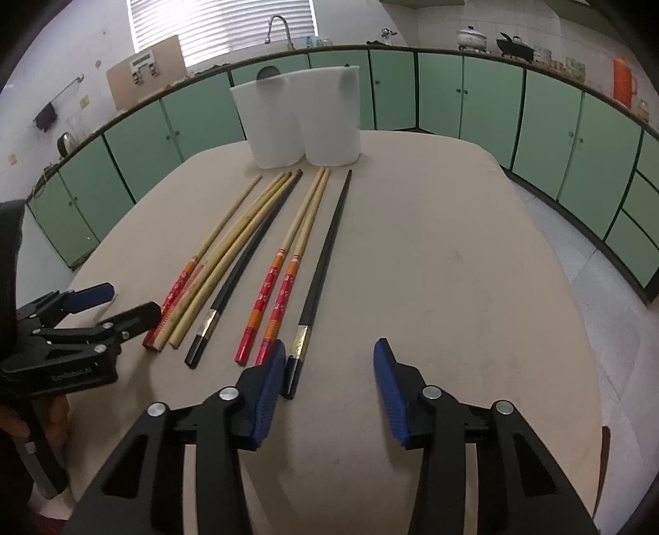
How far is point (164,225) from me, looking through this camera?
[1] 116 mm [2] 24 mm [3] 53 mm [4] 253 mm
[4] 253 mm
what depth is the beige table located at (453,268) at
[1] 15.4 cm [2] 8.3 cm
[1] 15.4 cm
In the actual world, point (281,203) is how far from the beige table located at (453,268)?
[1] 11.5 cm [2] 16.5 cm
[2] 16.5 cm
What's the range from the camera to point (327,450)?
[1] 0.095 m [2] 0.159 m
[1] 0.095 m
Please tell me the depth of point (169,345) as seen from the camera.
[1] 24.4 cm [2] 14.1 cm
[2] 14.1 cm
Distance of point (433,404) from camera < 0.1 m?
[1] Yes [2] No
[1] Yes
